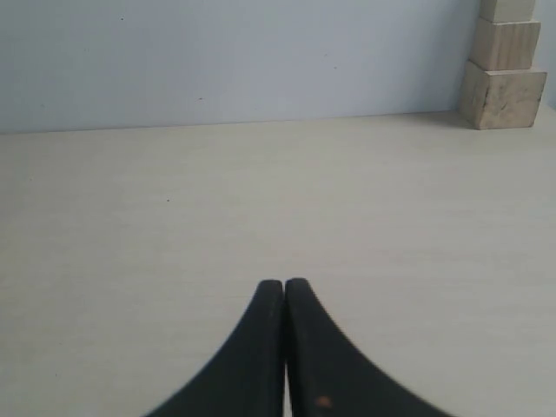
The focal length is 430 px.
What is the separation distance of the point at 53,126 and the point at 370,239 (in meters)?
0.521

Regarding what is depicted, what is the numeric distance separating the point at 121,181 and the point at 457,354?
416 millimetres

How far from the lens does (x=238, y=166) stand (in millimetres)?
558

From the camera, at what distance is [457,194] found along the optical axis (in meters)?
0.484

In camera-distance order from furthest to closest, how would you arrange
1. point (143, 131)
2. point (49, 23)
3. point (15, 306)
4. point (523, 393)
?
1. point (143, 131)
2. point (49, 23)
3. point (15, 306)
4. point (523, 393)

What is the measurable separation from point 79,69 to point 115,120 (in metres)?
0.087

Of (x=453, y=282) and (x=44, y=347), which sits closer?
(x=44, y=347)

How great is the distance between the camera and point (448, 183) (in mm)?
502

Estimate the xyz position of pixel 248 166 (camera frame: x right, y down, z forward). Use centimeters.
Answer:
(-3.7, -3.3, 55.6)

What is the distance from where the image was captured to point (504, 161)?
1.781 feet

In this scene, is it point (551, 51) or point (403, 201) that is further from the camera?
point (551, 51)

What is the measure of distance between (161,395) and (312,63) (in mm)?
484

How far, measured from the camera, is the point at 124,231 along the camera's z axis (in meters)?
0.450

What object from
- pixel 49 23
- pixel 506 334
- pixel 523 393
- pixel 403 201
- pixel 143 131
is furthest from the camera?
pixel 143 131

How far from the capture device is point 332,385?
0.068 metres

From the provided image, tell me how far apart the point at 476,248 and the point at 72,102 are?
579mm

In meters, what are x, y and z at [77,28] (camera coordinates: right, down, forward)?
(-0.270, -0.222, 0.588)

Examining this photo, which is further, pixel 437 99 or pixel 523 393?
pixel 437 99

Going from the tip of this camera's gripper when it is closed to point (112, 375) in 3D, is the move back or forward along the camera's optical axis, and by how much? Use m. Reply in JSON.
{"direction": "forward", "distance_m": 0.188}

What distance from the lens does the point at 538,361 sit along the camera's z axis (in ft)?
0.991

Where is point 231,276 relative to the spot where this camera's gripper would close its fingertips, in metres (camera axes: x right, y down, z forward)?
(-0.042, 0.043, 0.266)

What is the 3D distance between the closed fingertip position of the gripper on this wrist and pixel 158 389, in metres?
0.220

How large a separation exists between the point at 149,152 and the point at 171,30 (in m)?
0.170

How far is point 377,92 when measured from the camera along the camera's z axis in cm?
65.6

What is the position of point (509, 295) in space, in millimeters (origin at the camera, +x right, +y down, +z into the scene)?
(191, 86, 355)

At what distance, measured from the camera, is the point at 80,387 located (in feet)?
0.990

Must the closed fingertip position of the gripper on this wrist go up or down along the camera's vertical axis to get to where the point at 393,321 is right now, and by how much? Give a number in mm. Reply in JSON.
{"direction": "down", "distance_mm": 68}
